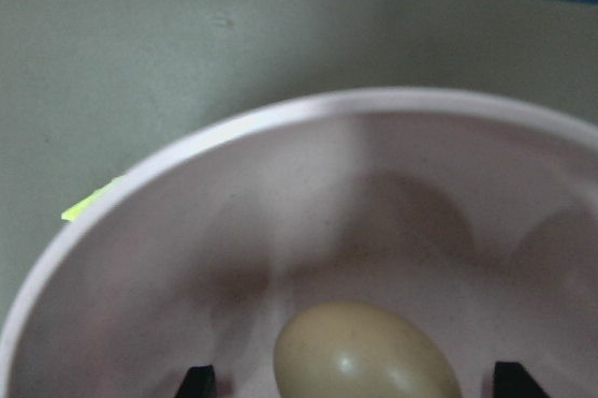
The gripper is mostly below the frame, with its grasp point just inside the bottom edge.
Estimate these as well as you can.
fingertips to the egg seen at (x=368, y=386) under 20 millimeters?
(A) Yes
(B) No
B
